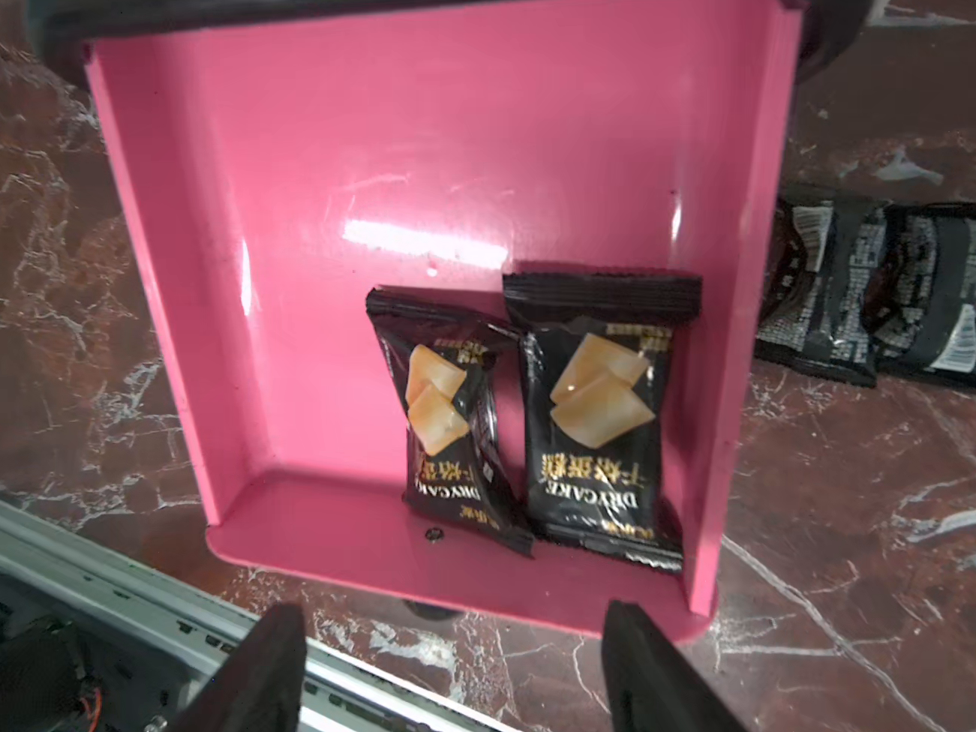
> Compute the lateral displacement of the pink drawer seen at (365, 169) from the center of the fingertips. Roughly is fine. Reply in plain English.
The TCP must translate sideways to align with the pink drawer seen at (365, 169), by 3 cm left.
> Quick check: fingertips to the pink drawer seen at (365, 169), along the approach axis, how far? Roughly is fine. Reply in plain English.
The approach depth from the fingertips to the pink drawer seen at (365, 169) is about 10 cm.
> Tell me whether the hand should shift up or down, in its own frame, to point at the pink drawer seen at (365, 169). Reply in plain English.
In the gripper's frame, the vertical direction toward the pink drawer seen at (365, 169) is up.
